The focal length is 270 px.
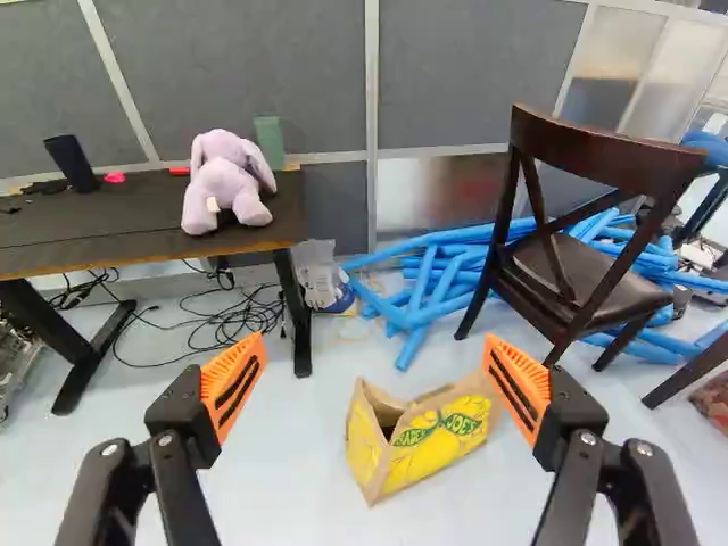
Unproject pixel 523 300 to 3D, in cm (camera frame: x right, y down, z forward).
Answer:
(46.5, 5.1, 84.0)

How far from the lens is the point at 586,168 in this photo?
497mm

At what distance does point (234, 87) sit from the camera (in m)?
0.92

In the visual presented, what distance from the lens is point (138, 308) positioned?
4.447ft

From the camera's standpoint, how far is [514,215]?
155.7 centimetres

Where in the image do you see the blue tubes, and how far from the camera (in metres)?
[438, 274], 1.360 metres

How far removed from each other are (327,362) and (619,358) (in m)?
1.26

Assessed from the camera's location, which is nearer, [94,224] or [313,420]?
[94,224]

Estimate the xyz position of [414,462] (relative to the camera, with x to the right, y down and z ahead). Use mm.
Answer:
(110, 481, 731)

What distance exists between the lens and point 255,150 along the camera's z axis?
74.6 cm

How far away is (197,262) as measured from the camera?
1.35 m

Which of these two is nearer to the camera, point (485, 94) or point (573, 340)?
point (573, 340)

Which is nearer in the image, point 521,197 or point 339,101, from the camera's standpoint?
point 339,101

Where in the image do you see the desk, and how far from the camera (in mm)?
[108,228], 707 mm

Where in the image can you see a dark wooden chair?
(592,279)

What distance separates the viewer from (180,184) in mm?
931

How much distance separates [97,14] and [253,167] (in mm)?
658

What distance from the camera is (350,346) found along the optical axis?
1200 mm

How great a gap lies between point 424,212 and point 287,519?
4.360 ft

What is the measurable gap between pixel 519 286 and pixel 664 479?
86.1 cm
